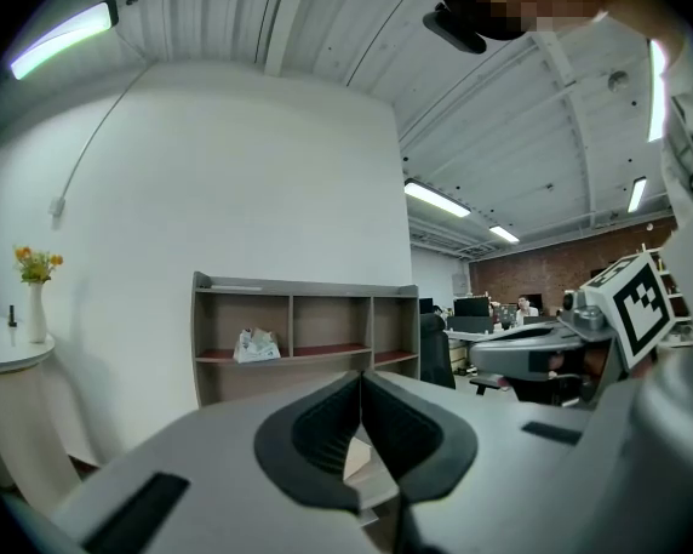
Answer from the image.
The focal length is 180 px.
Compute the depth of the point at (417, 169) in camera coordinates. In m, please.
2.03 metres.
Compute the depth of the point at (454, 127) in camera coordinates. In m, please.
1.35 metres.
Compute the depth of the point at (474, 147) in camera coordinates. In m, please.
1.53 metres.
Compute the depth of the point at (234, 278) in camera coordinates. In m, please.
0.64 metres.
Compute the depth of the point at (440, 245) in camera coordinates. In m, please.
4.07 metres.
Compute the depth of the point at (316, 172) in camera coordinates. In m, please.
0.84 metres.
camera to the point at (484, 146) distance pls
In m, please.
1.47 metres.
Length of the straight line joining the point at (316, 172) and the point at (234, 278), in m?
0.62 metres.
